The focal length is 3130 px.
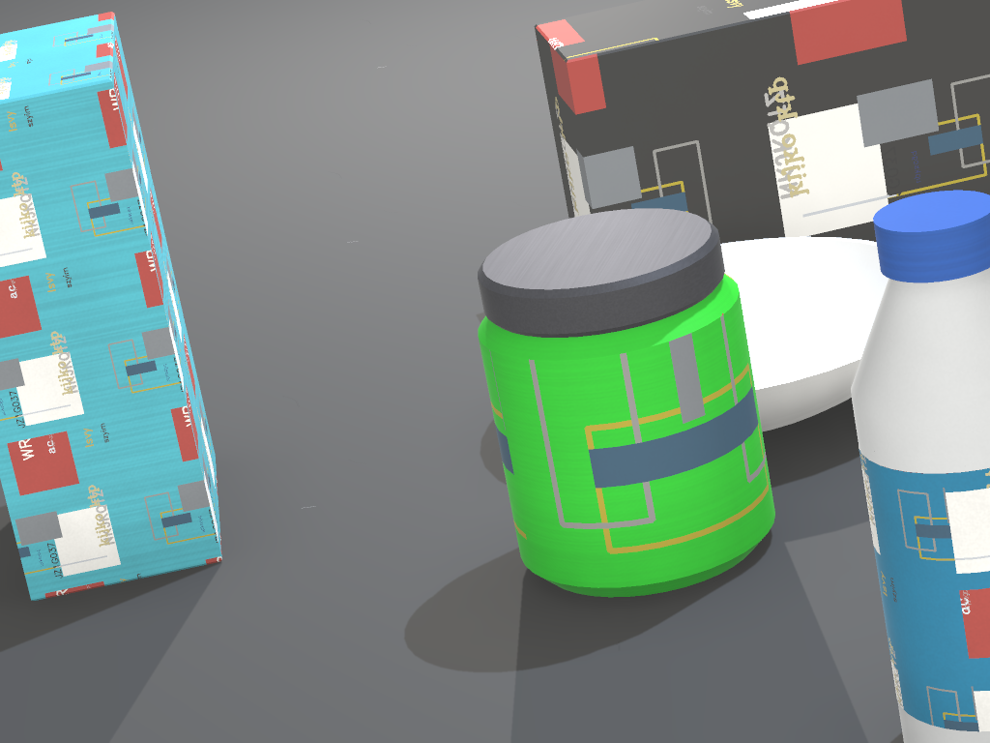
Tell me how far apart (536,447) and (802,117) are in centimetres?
26.7

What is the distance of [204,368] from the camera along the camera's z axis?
3.932ft

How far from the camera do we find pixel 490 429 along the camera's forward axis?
3.551ft

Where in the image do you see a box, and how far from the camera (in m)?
(92, 329), 0.984 m

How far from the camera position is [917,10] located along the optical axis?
1.13m

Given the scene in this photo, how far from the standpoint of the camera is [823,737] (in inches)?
32.52

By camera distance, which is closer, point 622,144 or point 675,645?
point 675,645

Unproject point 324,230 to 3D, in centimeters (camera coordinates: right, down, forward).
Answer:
(-7.3, -6.0, 133.9)

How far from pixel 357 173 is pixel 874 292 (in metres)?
0.38

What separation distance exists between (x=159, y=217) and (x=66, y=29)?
0.07 metres

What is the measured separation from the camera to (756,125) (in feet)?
3.73

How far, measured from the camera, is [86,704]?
3.050ft

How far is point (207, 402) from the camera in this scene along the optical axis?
3.808 feet

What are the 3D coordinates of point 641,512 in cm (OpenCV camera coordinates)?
(4.3, 4.1, 91.5)

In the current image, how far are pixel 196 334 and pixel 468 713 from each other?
0.39m

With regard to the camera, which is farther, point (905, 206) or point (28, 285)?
point (28, 285)

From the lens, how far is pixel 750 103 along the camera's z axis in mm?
1134

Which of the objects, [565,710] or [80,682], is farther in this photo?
[80,682]
